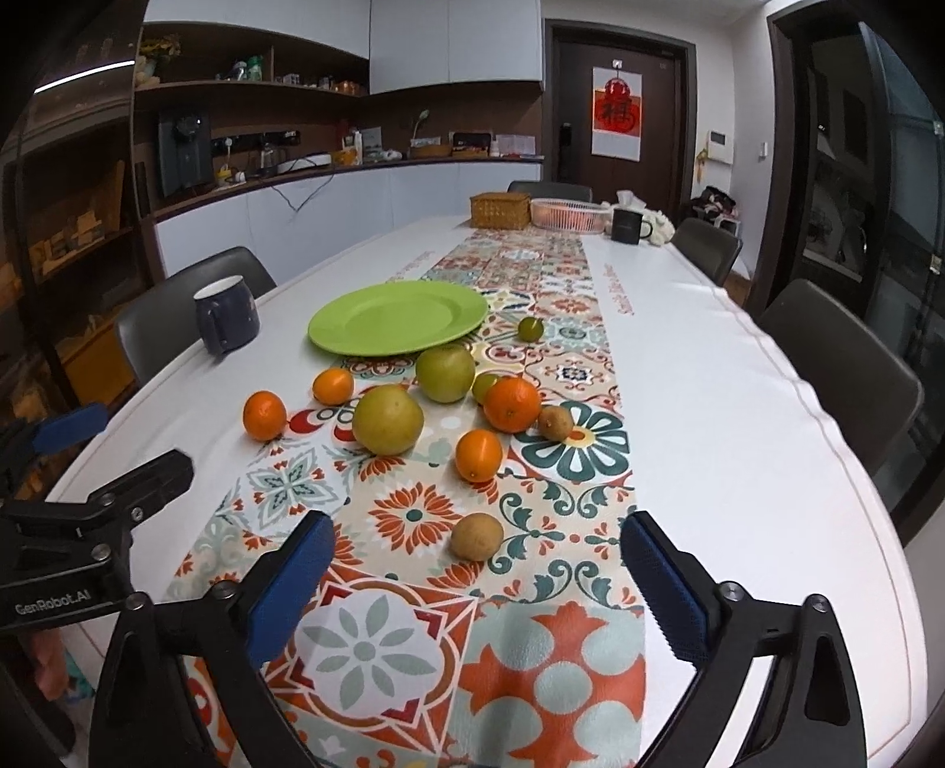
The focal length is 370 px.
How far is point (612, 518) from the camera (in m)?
0.214
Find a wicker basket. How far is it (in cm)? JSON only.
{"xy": [494, 209], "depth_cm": 93.3}
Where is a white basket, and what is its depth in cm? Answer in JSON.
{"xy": [549, 214], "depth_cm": 96.1}
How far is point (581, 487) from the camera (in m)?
0.234
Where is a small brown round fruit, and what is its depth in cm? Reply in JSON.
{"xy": [477, 537], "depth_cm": 18.4}
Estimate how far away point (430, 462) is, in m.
0.255
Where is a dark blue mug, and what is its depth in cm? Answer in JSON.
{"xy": [228, 318], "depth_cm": 38.0}
